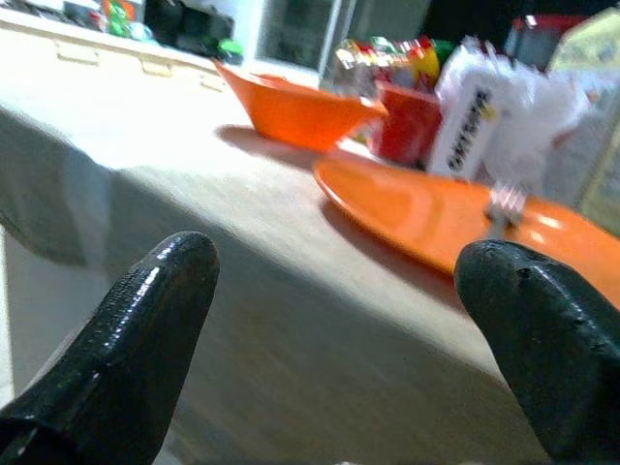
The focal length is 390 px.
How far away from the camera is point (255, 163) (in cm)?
31.3

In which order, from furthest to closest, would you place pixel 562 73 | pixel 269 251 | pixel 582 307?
pixel 562 73 > pixel 269 251 > pixel 582 307

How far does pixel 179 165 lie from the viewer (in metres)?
0.256

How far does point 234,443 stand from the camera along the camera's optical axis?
0.705 ft

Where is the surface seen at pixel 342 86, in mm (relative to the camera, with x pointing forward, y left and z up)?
(624, -51, 221)

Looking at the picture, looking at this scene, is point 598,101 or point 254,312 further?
point 598,101

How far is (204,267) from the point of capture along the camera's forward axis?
9.4 centimetres

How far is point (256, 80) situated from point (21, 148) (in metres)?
0.196

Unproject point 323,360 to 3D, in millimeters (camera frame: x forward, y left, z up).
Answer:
(162, -5, -56)

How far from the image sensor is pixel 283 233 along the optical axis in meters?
0.189

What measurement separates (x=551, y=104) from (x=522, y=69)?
1.85 inches

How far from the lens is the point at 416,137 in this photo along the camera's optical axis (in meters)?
0.473

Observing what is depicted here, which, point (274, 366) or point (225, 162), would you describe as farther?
point (225, 162)

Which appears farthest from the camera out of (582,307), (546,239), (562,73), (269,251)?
(562,73)

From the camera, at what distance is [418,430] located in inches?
5.67

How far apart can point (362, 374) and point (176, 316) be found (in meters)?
0.098

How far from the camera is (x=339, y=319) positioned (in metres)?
0.153

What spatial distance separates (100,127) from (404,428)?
0.288 m

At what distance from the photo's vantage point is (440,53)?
587 mm

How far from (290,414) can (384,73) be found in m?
0.508

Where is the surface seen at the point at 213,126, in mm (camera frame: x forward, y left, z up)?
(413, 102, 104)

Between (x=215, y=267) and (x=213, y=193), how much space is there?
0.408 ft

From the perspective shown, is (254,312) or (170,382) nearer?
(170,382)
